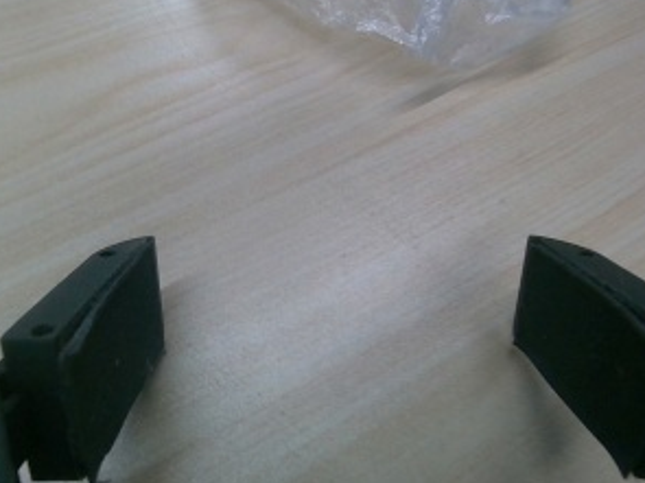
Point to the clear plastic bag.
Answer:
[409, 5]

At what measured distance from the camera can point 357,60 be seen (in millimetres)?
151

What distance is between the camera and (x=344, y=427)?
102 millimetres

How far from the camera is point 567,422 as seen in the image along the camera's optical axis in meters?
0.107

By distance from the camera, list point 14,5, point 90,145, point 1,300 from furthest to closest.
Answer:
point 14,5 > point 90,145 > point 1,300

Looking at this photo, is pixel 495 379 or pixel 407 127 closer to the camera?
pixel 495 379

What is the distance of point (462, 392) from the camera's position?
10.8 cm

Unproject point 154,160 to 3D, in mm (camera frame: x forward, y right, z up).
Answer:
(127, -46, 22)

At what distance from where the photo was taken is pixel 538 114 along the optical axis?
0.148 metres

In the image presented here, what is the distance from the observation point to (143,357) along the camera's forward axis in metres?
0.082

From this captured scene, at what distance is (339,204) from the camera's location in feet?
0.415

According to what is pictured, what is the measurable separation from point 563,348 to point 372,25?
0.374ft

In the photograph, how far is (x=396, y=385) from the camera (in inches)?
4.20

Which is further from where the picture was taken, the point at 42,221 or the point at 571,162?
the point at 571,162

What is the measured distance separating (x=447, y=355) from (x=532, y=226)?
0.146ft

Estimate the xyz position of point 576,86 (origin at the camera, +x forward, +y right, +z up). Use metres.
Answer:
(0.154, 0.080, 0.049)

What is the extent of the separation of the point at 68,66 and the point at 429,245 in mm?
119

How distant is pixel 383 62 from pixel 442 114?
2.6 centimetres
